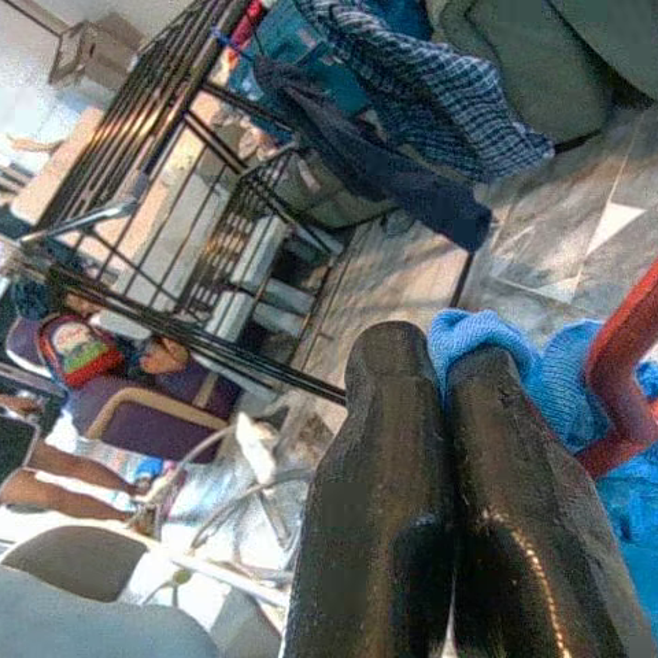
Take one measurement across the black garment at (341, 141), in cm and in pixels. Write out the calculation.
Physical size ≈ 38.2 cm
Endpoints: (258, 83), (483, 240)
Size in pixels = √((483 − 258)² + (240 − 83)²) = 274 px
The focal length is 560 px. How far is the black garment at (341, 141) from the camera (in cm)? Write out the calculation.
Distance = focal length × physical size ÷ size in pixels = 560 × 38.2 ÷ 274 = 78.1 cm
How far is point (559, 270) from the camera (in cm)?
120.1
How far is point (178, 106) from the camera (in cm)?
70.5
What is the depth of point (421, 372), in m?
0.079
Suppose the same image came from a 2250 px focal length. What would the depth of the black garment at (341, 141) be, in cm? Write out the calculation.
Distance = focal length × physical size ÷ size in pixels = 2250 × 38.2 ÷ 274 = 313.7 cm
